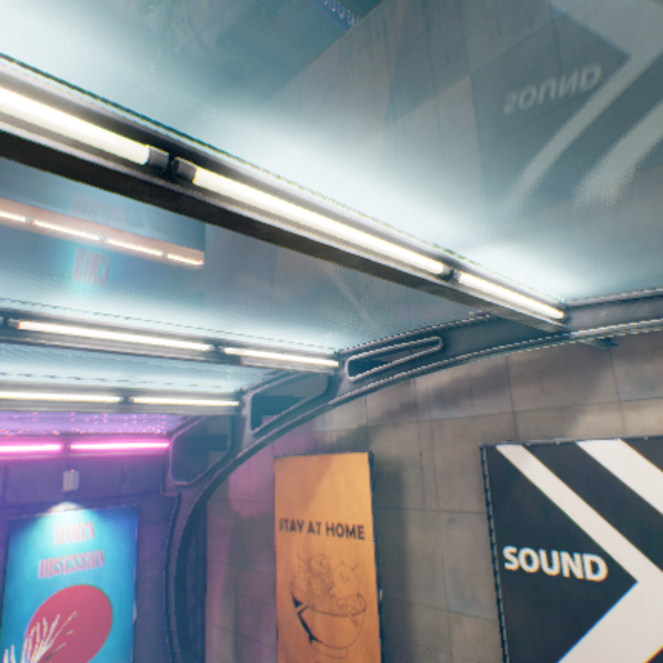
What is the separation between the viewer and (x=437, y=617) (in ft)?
25.8

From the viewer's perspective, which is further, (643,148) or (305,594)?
(305,594)

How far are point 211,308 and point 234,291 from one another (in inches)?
48.7

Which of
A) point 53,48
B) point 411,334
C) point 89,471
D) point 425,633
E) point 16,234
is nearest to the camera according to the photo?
point 411,334

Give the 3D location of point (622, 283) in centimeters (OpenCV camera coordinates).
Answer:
(393, -63, 655)

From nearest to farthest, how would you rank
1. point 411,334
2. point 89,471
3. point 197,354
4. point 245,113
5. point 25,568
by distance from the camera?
point 197,354
point 411,334
point 25,568
point 89,471
point 245,113

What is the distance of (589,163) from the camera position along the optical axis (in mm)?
7096

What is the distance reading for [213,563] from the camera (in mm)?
12699

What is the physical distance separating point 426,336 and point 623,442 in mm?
2713

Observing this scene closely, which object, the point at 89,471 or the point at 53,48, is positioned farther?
the point at 53,48

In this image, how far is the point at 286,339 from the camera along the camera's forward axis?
11.7m

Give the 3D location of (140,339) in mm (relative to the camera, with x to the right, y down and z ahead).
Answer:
(-2200, 101, 5764)

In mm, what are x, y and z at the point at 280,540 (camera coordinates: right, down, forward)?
(-978, 4119, 9587)

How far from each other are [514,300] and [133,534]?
426 inches

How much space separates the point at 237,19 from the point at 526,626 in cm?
1344

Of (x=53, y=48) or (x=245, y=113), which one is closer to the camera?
(x=53, y=48)

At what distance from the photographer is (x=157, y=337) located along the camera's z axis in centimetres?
601

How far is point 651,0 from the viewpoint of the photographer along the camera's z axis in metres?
6.79

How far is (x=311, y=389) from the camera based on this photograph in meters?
10.8

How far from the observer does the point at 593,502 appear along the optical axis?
5658 millimetres

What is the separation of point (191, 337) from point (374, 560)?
4.66 metres

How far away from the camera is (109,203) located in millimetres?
18158

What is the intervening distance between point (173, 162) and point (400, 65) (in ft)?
30.6
